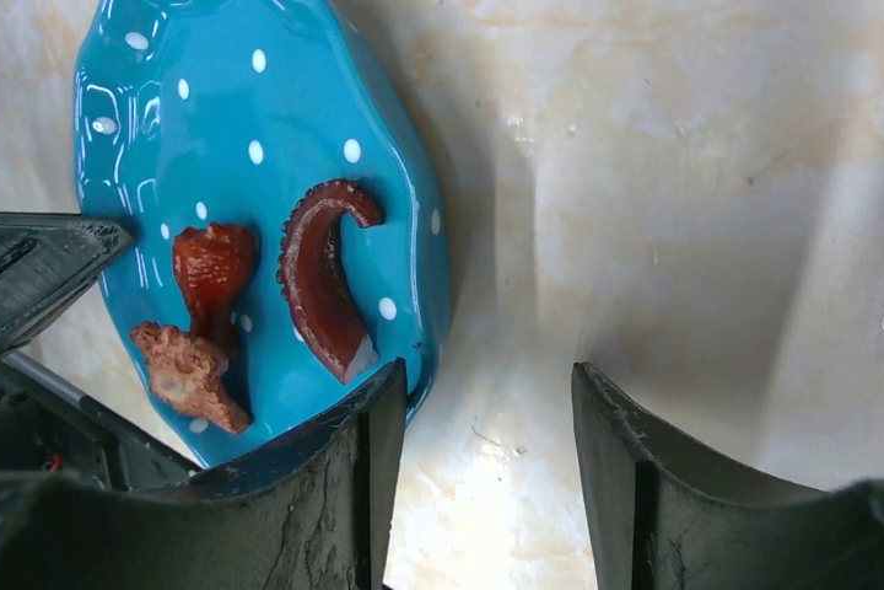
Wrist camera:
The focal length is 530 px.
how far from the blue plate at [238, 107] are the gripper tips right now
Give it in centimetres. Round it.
~13 centimetres
